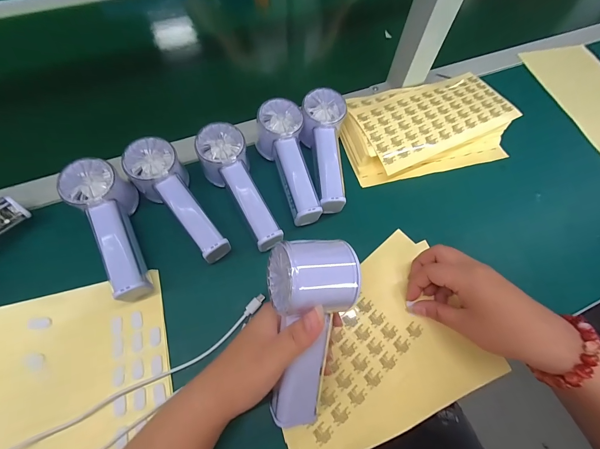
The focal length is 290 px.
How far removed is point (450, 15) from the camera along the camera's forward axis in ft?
1.117

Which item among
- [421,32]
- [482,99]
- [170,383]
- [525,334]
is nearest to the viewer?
[525,334]

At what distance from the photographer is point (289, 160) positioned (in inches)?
13.23

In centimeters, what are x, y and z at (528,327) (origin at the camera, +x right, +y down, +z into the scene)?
(18.6, 8.4, 23.6)

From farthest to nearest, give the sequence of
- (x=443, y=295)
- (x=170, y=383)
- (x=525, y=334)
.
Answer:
(x=443, y=295)
(x=170, y=383)
(x=525, y=334)

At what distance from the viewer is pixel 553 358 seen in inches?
8.86

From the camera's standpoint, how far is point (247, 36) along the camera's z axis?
1137mm

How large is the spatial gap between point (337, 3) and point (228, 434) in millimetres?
1424

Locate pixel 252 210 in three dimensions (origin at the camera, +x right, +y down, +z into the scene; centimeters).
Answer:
(-5.2, -1.6, 31.0)

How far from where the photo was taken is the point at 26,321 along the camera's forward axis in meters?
0.279

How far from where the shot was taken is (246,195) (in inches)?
12.28

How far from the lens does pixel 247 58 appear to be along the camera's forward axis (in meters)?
1.092

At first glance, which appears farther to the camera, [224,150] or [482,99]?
[482,99]

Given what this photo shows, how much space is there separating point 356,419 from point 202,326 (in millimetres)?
169

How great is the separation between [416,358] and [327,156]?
23.8cm

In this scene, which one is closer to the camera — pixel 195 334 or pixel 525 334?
pixel 525 334

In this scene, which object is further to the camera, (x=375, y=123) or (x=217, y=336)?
(x=375, y=123)

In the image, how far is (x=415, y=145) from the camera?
36.8 cm

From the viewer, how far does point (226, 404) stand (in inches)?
8.29

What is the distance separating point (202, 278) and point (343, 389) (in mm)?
180

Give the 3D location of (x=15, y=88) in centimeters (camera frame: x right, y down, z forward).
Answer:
(-89.7, -42.9, 89.1)

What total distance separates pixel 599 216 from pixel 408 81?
0.309m

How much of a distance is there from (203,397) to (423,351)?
8.27 inches
